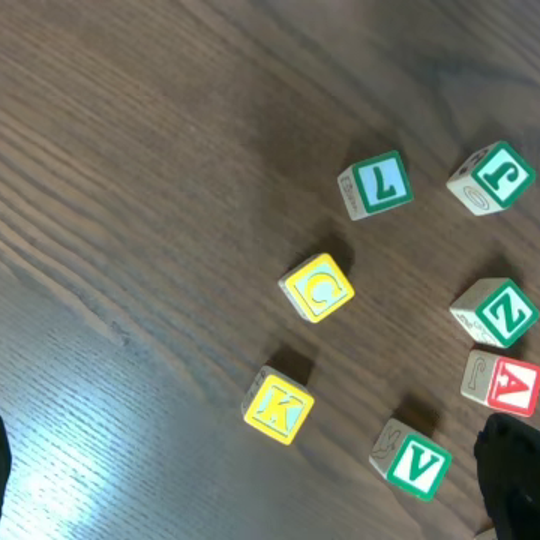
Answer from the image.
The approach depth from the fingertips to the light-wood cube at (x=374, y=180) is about 203 mm.
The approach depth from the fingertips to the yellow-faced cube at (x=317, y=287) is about 172 mm.
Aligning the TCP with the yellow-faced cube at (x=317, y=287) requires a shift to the right.
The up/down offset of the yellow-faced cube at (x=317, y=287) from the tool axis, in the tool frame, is 57 mm down.
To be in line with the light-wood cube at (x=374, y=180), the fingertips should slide 77 mm to the right.
